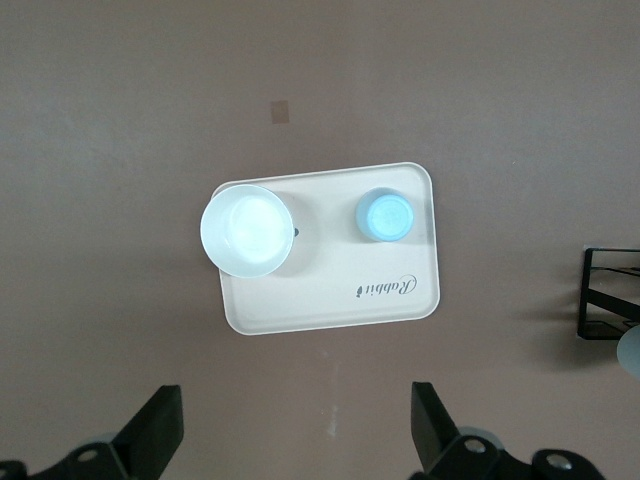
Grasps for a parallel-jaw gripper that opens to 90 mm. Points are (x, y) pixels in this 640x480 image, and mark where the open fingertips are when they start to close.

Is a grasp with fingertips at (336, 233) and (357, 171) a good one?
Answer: No

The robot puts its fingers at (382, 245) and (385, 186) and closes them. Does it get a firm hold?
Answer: Yes

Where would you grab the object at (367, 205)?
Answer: [[371, 246], [395, 185]]

